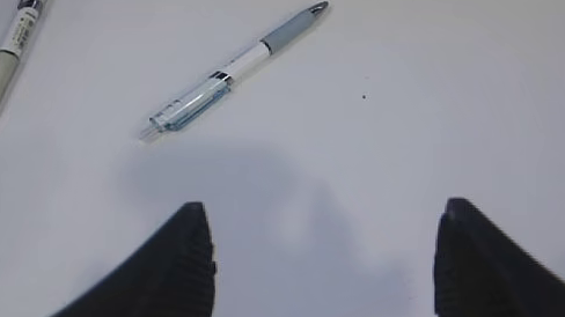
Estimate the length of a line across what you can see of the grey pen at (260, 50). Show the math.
Physical span ≈ 14.5 cm
Opposite edges: (143, 139), (326, 2)
Span in the image = √((326 - 143)² + (139 - 2)²) = 229 px
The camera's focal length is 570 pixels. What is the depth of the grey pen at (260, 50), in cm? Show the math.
Depth = focal length × physical span / span in the image = 570 × 14.5 / 229 = 36.1 cm
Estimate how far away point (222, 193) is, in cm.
32.0
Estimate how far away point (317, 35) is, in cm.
37.5
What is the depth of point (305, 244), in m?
0.309
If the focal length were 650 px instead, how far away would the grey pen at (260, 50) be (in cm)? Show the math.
Depth = focal length × physical span / span in the image = 650 × 14.5 / 229 = 41.2 cm
